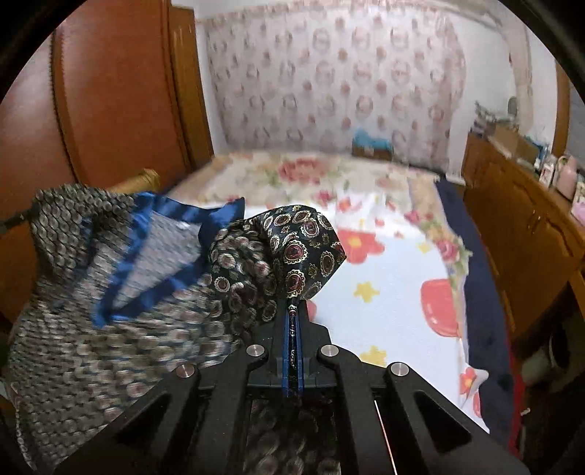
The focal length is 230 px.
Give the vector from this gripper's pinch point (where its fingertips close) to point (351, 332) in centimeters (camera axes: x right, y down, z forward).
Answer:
(5.1, 3.2, 5.2)

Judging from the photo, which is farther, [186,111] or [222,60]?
[222,60]

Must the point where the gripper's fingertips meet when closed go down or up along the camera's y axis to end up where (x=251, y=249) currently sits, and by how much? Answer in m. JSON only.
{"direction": "up", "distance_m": 0.037}

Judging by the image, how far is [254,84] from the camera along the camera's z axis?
5.449 feet

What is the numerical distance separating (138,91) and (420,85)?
1913mm

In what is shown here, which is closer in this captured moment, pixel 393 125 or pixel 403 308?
pixel 403 308

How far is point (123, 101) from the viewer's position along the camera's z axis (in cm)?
71.1

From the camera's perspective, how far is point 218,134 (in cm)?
207.4

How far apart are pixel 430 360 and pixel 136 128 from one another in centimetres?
135.6

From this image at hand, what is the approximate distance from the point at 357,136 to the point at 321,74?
62.0 centimetres

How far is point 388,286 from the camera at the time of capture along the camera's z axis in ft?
0.71

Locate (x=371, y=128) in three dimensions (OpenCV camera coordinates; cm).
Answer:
(67.8, -101.0, 162.8)

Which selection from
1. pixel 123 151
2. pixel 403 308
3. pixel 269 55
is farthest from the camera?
pixel 269 55

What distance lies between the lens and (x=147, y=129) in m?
0.93

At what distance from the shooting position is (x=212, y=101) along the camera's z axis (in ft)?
6.05

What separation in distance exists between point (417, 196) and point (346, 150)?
1.11 m

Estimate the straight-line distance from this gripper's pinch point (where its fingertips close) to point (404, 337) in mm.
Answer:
116

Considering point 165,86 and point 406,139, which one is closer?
point 165,86

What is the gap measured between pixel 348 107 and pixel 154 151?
1.49m

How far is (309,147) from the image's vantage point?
191.7cm

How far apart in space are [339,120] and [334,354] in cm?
200.4

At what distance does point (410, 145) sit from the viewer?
61.94 inches

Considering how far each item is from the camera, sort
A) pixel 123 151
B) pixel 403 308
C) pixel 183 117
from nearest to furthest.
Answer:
pixel 403 308 < pixel 123 151 < pixel 183 117

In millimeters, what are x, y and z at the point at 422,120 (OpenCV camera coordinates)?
(1065, -1044, 1401)

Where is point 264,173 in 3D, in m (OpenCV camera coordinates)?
(-0.134, -0.408, 1.158)

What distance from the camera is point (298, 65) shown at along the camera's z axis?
145.4 cm

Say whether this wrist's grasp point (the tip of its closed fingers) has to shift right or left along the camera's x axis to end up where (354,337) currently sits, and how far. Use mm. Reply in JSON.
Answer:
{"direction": "right", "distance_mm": 53}
